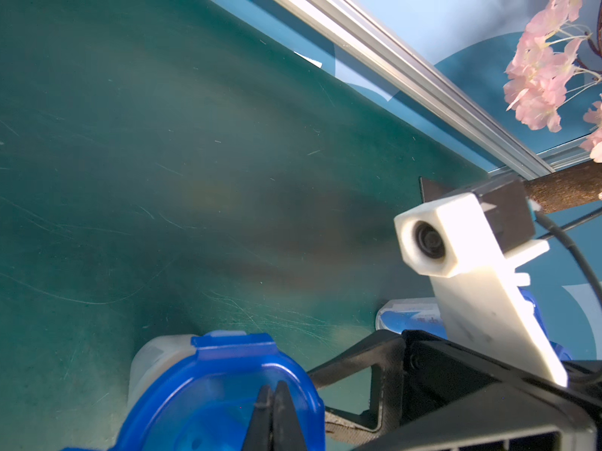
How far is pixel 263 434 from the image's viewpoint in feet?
0.206

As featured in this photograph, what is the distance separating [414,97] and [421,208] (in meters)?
0.337

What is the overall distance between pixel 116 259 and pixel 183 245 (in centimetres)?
5.2

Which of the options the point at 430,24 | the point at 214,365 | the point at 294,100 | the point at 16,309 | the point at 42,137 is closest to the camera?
the point at 214,365

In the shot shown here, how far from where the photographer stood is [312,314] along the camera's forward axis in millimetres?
281

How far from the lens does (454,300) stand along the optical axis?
115 mm

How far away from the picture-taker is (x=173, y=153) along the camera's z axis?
22.7cm

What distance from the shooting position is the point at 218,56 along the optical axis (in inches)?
10.90

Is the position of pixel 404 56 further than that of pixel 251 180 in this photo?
Yes

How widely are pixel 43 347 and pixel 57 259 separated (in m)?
0.057

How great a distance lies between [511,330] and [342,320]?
217 millimetres

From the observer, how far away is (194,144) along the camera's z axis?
241mm

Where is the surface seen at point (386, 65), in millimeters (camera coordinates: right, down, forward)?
(102, -183, 341)

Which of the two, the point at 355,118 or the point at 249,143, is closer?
the point at 249,143

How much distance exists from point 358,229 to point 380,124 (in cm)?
17.5

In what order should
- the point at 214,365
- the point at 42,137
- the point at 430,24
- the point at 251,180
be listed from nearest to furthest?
the point at 214,365 < the point at 42,137 < the point at 251,180 < the point at 430,24

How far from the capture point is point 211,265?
22.6 centimetres

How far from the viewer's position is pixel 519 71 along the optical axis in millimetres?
327

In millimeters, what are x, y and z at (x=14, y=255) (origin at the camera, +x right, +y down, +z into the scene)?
(-197, 18, 150)

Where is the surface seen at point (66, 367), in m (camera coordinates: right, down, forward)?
(-0.165, 0.093, 0.153)

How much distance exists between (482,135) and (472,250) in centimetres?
45.7

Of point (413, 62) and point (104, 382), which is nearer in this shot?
point (104, 382)

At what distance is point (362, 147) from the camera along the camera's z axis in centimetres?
39.0
